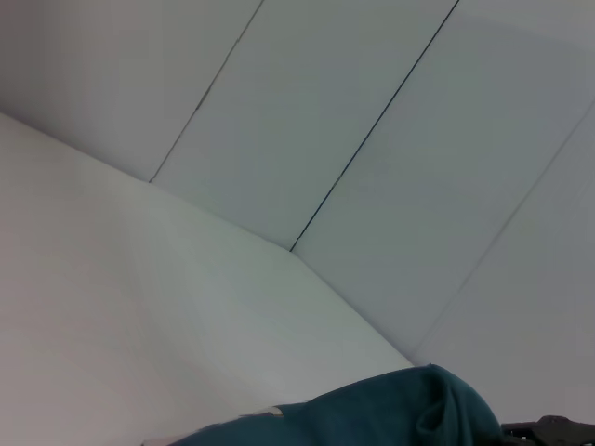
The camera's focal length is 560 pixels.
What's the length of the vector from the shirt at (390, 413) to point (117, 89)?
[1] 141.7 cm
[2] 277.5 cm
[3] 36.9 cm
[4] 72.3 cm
4
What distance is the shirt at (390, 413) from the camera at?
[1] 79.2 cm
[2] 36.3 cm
2
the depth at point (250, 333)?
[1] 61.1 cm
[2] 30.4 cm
1
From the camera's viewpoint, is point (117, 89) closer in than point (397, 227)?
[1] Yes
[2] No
1
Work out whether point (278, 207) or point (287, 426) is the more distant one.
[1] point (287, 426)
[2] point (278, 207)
2
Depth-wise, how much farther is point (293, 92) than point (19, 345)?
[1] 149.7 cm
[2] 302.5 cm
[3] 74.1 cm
3
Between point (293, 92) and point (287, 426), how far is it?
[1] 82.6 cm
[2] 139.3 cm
1
